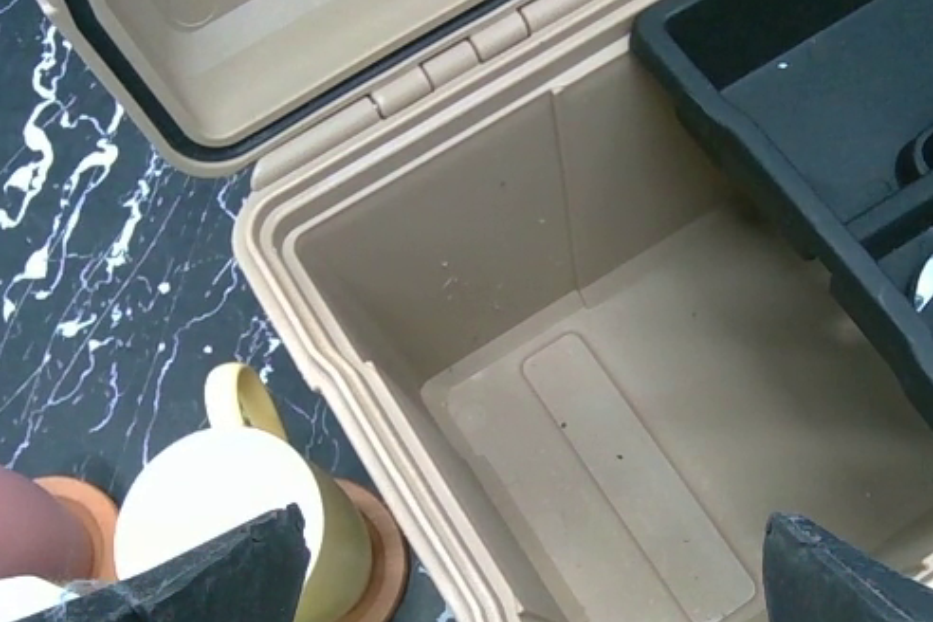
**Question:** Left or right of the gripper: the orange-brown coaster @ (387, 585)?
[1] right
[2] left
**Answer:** [2] left

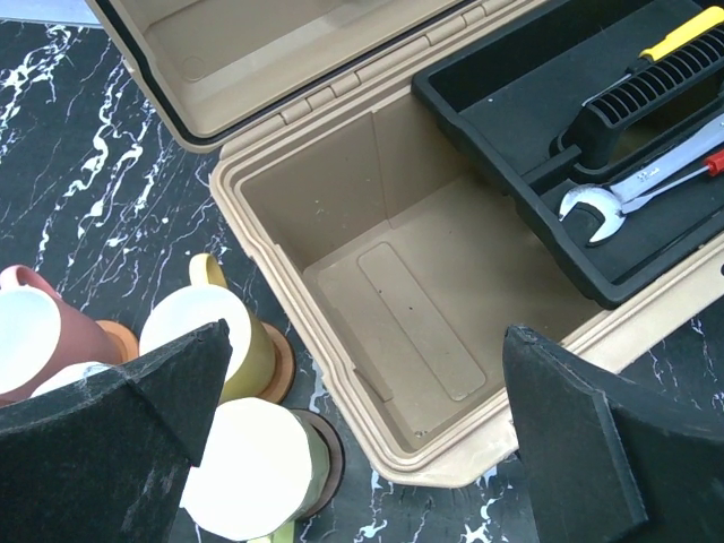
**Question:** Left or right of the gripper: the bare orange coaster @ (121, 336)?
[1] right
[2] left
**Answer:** [2] left

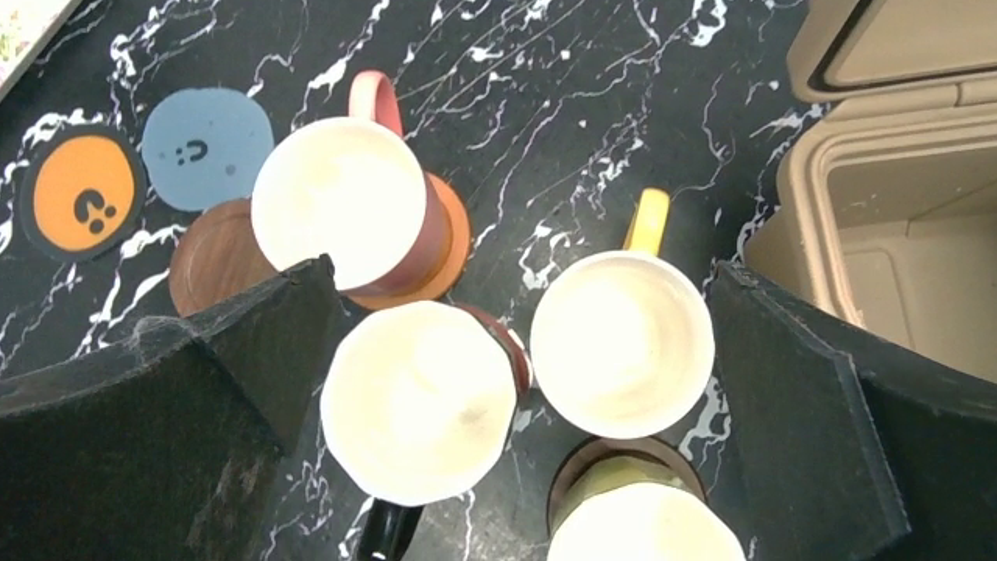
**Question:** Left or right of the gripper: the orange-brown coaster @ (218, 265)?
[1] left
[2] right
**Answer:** [1] left

